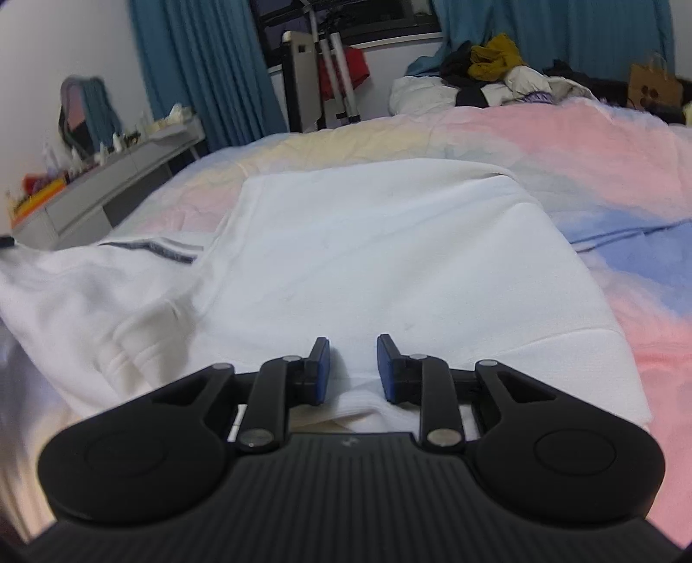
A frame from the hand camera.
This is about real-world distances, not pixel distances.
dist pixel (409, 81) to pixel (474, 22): 47.5 centimeters
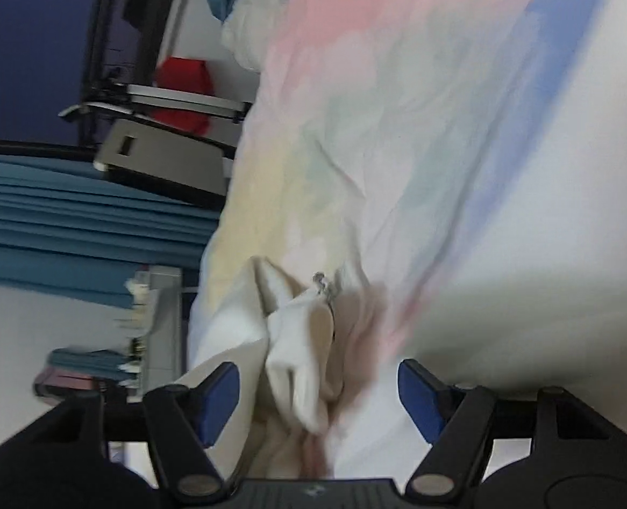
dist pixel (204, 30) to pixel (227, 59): 15.8 centimeters
